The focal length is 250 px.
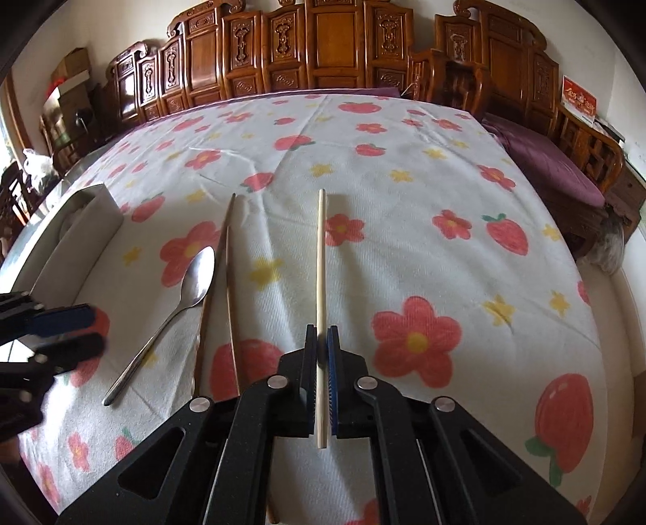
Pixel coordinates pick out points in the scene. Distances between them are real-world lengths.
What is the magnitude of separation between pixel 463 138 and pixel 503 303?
0.977 ft

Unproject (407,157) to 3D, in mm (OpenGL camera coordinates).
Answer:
(99, 133, -255)

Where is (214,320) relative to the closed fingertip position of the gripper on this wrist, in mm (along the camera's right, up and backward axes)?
(-70, 6, -19)

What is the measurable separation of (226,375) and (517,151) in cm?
80.6

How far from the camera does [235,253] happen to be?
181 mm

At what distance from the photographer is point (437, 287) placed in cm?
15.3

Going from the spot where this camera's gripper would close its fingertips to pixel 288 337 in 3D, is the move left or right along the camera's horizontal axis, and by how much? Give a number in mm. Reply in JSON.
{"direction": "left", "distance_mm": 20}

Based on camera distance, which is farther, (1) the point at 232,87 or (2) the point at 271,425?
(1) the point at 232,87

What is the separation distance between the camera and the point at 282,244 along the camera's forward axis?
183 millimetres

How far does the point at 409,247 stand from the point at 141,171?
42.2 centimetres

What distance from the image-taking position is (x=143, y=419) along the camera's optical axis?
0.349 ft

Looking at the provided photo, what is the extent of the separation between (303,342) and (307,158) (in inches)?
8.23

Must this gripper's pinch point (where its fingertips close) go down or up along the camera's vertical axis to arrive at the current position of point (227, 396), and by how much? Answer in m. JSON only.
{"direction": "down", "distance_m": 0.032}

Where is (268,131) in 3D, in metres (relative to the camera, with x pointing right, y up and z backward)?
(-0.079, 0.211, -0.325)

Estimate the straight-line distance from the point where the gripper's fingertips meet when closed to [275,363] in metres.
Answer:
0.03

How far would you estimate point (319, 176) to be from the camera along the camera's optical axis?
0.773ft

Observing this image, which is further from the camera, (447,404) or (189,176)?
(189,176)

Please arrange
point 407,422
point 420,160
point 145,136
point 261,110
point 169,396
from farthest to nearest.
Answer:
point 145,136 > point 261,110 > point 420,160 > point 169,396 > point 407,422

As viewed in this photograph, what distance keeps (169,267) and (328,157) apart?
0.20 m

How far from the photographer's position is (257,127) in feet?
1.13

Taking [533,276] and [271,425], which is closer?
[271,425]

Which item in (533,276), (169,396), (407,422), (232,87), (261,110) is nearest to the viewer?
(407,422)

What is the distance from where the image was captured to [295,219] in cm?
19.9

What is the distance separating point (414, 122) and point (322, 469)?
445 millimetres

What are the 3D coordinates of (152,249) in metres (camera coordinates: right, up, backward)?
(-0.158, 0.021, -0.193)

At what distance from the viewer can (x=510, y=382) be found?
0.11 metres

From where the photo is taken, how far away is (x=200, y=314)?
151 millimetres
